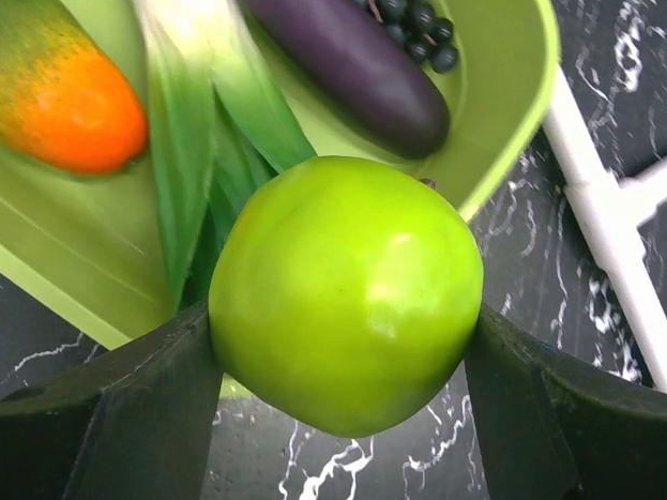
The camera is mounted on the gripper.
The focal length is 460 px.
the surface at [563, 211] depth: 13.4 inches.
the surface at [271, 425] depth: 11.3 inches.
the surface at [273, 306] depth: 4.3 inches.
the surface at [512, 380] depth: 3.9 inches.
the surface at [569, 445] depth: 2.9 inches.
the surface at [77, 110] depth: 8.2 inches.
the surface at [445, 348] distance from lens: 4.5 inches.
